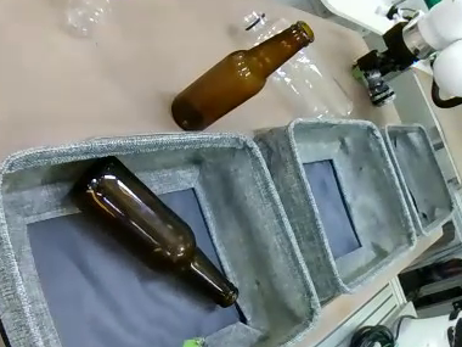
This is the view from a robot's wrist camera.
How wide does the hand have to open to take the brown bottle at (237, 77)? ~5.0 centimetres
